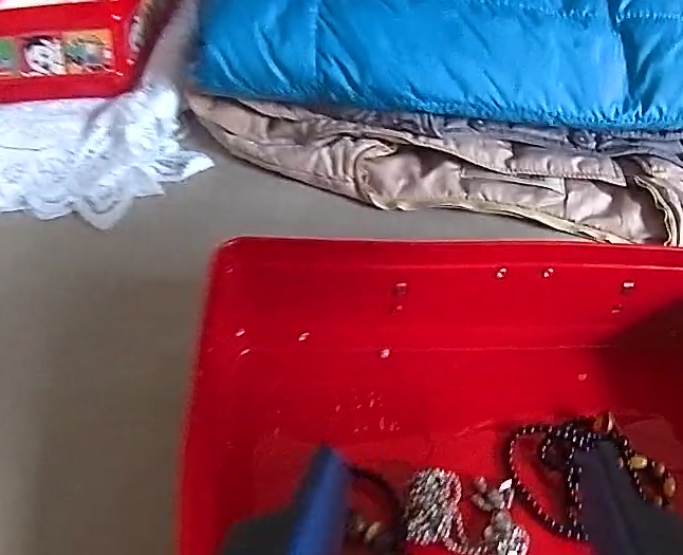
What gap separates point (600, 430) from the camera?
0.852 ft

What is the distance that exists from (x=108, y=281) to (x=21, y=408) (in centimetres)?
8.0

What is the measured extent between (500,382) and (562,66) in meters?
0.184

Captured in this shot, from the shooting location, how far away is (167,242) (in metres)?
0.335

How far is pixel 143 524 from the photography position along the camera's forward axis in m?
0.231

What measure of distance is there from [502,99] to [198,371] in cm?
23.0

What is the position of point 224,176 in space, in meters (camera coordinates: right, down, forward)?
(-0.070, -0.059, 0.376)

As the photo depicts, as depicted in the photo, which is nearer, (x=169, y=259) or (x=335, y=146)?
(x=169, y=259)

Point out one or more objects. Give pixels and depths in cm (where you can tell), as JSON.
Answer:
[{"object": "red tray", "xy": [462, 309], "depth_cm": 27.8}, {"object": "small red box", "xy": [29, 23], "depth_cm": 36.0}, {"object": "silver chain", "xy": [451, 520]}, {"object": "folded blue jacket", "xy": [515, 13], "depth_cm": 33.8}, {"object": "dark bead necklace", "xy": [568, 457]}]

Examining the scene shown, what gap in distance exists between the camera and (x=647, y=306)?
279mm

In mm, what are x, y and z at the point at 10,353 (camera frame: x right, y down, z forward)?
(-161, 34, 282)

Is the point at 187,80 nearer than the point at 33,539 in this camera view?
No

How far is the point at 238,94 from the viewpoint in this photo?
36.3cm

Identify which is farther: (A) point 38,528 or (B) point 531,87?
(B) point 531,87

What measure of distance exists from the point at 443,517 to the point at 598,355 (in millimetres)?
120

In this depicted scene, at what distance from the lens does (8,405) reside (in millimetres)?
262

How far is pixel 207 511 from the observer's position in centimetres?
20.0

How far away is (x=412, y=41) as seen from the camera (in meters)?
0.336
